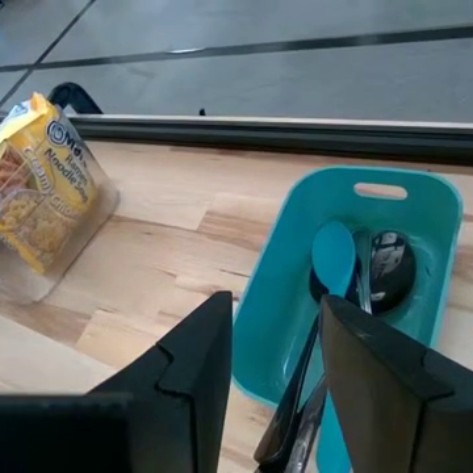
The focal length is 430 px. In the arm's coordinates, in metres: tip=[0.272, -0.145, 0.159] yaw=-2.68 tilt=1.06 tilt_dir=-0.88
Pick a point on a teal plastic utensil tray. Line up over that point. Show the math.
Teal plastic utensil tray: at (425, 292)
Spot straight below the gripper: (373, 447)
Gap right in the picture ≈ 0.049 m
Gap up in the picture ≈ 0.085 m
Picture right, in the arm's axes = (cos(yaw), sin(yaw)) = (cos(-2.68), sin(-2.68)) = (-0.895, -0.445)
Picture up, in the arm's axes = (-sin(yaw), cos(yaw)) = (0.445, -0.895)
Move = gap right × picture right + gap up × picture up = 0.049 × (-0.895, -0.445) + 0.085 × (0.445, -0.895) = (-0.006, -0.098) m
Target = tip + move = (0.272, -0.145) + (-0.006, -0.098) = (0.266, -0.243) m
Length of the move = √((-0.006)² + (-0.098)²) = 0.098 m
Lined up to begin with (within 0.02 m)? 0.098 ≥ 0.02, so no
